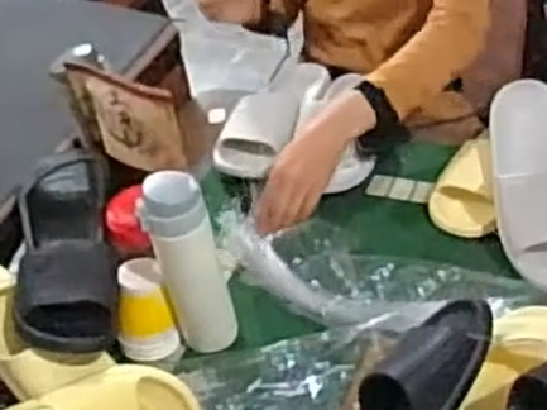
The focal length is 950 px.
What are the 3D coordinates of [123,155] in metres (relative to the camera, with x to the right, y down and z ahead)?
(-0.176, -0.058, 1.138)

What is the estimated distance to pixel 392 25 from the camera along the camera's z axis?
1.340 meters

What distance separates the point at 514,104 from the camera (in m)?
1.084

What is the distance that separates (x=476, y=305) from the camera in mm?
875

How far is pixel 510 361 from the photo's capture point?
865 millimetres

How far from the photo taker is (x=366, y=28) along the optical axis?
1.363 meters

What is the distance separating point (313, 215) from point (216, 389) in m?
0.252

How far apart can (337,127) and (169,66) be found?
35.0 cm

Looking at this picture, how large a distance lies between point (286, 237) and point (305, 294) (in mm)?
87

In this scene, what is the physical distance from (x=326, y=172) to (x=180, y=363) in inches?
10.95

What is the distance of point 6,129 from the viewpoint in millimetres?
1296

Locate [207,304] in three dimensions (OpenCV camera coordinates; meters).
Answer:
(-0.068, 0.104, 0.999)

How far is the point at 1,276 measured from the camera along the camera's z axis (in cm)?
105.9

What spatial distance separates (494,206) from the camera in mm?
1081

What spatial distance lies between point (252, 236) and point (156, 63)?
0.327m

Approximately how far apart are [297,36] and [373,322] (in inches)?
26.02

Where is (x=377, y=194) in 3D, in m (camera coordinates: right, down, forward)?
(0.131, -0.013, 1.194)

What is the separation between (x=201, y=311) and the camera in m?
0.999
